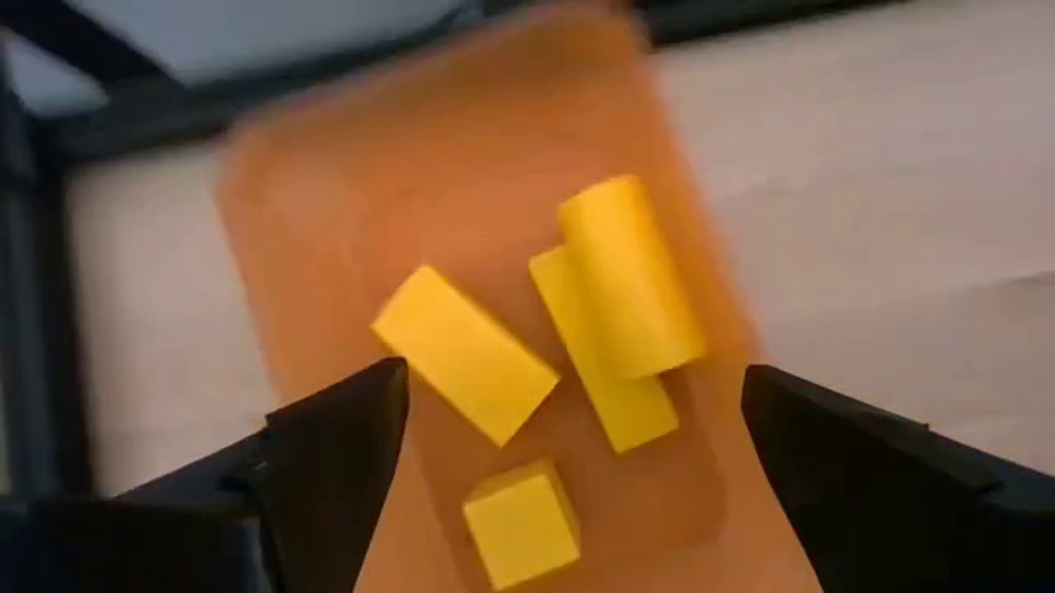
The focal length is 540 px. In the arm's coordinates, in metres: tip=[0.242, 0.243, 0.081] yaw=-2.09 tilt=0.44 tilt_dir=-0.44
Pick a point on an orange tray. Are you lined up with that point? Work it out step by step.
Orange tray: pixel (416, 167)
Going straight down, the gripper lands at: (569, 375)
Error right in the picture ≈ -0.059 m
Error up in the picture ≈ 0.081 m
Picture right, in the arm's axes = (cos(yaw), sin(yaw)) = (cos(-2.09), sin(-2.09)) = (-0.496, -0.868)
Picture up, in the arm's axes = (-sin(yaw), cos(yaw)) = (0.868, -0.496)
Move = error right · picture right + error up · picture up = -0.059 · (-0.496, -0.868) + 0.081 · (0.868, -0.496) = (0.100, 0.011) m
Target = tip + move = (0.242, 0.243) + (0.100, 0.011) = (0.342, 0.254) m
Distance to move = √(0.100² + 0.011²) = 0.101 m
Lined up (within 0.02 m)? 0.101 ≥ 0.02, so no
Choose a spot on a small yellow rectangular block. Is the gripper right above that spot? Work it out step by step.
Small yellow rectangular block: pixel (518, 511)
Going straight down, the gripper lands at: (569, 375)
Error right in the picture ≈ -0.017 m
Error up in the picture ≈ -0.041 m
Picture right, in the arm's axes = (cos(yaw), sin(yaw)) = (cos(-2.09), sin(-2.09)) = (-0.496, -0.868)
Picture up, in the arm's axes = (-sin(yaw), cos(yaw)) = (0.868, -0.496)
Move = error right · picture right + error up · picture up = -0.017 · (-0.496, -0.868) + (-0.041) · (0.868, -0.496) = (-0.027, 0.035) m
Target = tip + move = (0.242, 0.243) + (-0.027, 0.035) = (0.215, 0.278) m
Distance to move = √((-0.027)² + 0.035²) = 0.044 m
Lined up (within 0.02 m)? 0.044 ≥ 0.02, so no
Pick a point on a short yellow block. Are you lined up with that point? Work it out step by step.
Short yellow block: pixel (647, 320)
Going straight down, the gripper lands at: (569, 375)
Error right in the picture ≈ 0.021 m
Error up in the picture ≈ 0.016 m
Picture right, in the arm's axes = (cos(yaw), sin(yaw)) = (cos(-2.09), sin(-2.09)) = (-0.496, -0.868)
Picture up, in the arm's axes = (-sin(yaw), cos(yaw)) = (0.868, -0.496)
Move = error right · picture right + error up · picture up = 0.021 · (-0.496, -0.868) + 0.016 · (0.868, -0.496) = (0.003, -0.026) m
Target = tip + move = (0.242, 0.243) + (0.003, -0.026) = (0.245, 0.217) m
Distance to move = √(0.003² + (-0.026)²) = 0.026 m
Lined up (within 0.02 m)? 0.026 ≥ 0.02, so no
